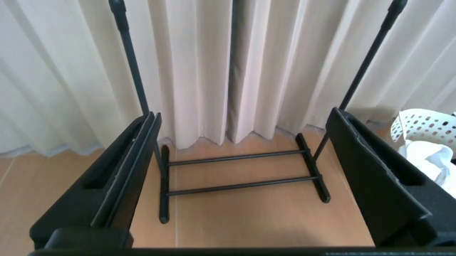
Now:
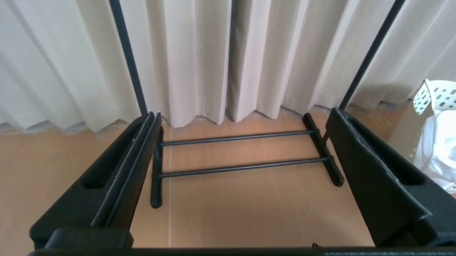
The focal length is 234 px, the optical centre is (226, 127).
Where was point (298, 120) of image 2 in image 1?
[291, 140]
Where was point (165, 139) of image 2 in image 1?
[171, 159]
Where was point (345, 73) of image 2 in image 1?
[333, 99]
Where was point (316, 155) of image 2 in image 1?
[307, 174]
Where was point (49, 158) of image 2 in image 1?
[68, 178]
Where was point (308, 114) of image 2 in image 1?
[300, 134]
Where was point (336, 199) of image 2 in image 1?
[324, 215]
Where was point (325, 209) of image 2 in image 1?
[313, 224]
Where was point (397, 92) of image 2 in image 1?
[381, 113]
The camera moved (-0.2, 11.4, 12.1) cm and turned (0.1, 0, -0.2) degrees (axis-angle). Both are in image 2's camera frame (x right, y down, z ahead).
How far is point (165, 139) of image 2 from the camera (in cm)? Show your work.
Same point in image 1: (171, 159)
Lens distortion: small
Without the rotation = (171, 159) rotated by (-0.1, 0, 0.2) degrees = (171, 159)
Parallax in y = 159 − 139 = 20 px
Pixels from centre = 159 − 127 = 32 px
Depth = (focal length × move down − pixels from centre × move ahead) ÷ parallax = (234 × 11.4 − 32 × 12.1) ÷ 20 = (2667.6 − 387.2) ÷ 20 = 2280.4 ÷ 20 = 114.0 cm
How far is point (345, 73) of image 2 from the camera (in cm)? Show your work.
Same point in image 1: (333, 99)
Lens distortion: small
Without the rotation = (333, 99) rotated by (-0.1, 0, 0.2) degrees = (333, 100)
Parallax in y = 100 − 73 = 27 px
Pixels from centre = 100 − 127 = -27 px
Depth = (focal length × move down − pixels from centre × move ahead) ÷ parallax = (234 × 11.4 − (-27) × 12.1) ÷ 27 = (2667.6 − (-326.7)) ÷ 27 = 2994.3 ÷ 27 = 110.9 cm
